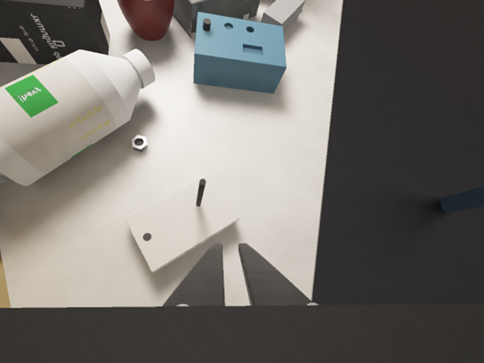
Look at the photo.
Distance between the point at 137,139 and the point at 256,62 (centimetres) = 14 cm
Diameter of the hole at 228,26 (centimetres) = 1 cm
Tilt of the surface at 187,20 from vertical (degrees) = 0°
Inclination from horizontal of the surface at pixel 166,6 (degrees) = 86°
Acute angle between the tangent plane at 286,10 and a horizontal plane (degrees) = 1°
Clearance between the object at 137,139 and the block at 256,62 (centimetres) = 8 cm
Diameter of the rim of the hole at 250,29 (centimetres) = 1 cm
